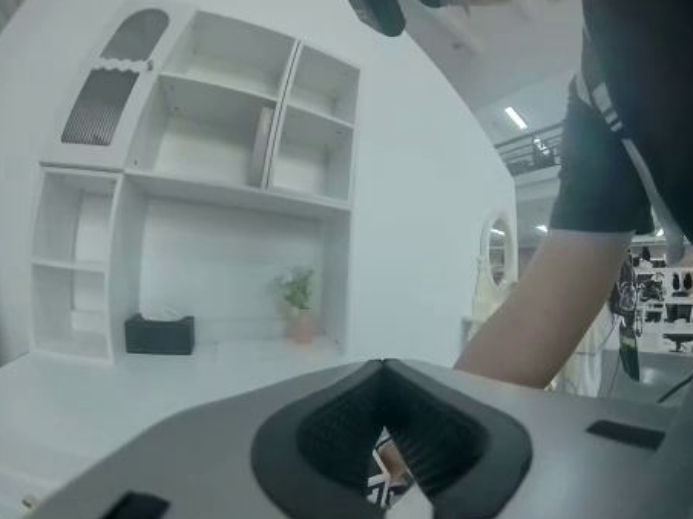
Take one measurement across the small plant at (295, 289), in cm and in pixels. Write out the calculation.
Real size ≈ 14.4 cm
Opposite edges: (294, 306), (297, 266)
Size in pixels = √((297 - 294)² + (306 - 266)²) = 40 px
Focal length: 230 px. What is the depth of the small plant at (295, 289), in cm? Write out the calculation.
Distance from the camera = focal length · real size / size in pixels = 230 · 14.4 / 40 = 82.8 cm
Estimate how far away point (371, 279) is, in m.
1.112
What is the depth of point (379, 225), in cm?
116.0
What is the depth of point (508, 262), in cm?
209.8
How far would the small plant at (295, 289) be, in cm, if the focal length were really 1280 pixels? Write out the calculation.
Distance from the camera = focal length · real size / size in pixels = 1280 · 14.4 / 40 = 460.8 cm
